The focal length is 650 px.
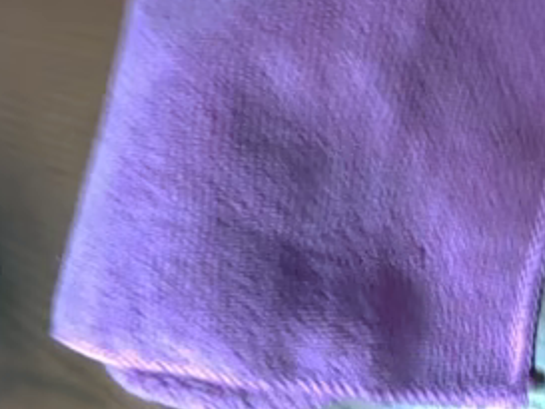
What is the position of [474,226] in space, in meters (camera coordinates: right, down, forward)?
(0.047, 0.005, 0.144)

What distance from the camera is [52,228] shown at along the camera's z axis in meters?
0.27

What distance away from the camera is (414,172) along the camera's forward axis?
0.490ft

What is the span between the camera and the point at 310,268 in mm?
154

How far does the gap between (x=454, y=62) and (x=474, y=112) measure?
0.040ft

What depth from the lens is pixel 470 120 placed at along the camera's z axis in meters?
0.14

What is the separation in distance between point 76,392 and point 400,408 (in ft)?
0.50

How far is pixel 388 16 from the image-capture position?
150mm

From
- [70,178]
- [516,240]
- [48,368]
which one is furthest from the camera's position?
[48,368]

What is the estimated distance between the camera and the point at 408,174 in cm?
15.0

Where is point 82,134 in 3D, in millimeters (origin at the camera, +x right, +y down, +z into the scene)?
(-68, -25, 251)

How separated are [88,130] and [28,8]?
0.193 feet

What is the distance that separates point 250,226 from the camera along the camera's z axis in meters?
0.16

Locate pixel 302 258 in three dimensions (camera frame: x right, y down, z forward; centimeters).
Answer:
(0.8, 1.3, 15.5)

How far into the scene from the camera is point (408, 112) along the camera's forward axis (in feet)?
0.49

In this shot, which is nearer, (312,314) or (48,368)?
(312,314)

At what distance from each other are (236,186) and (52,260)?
0.14 m

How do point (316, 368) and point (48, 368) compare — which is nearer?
point (316, 368)

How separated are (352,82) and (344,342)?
0.06 metres

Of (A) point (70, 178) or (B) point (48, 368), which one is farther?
(B) point (48, 368)

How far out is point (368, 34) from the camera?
5.99 inches

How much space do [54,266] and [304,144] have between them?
15.1 cm

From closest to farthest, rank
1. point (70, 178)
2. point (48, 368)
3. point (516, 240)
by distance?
point (516, 240), point (70, 178), point (48, 368)
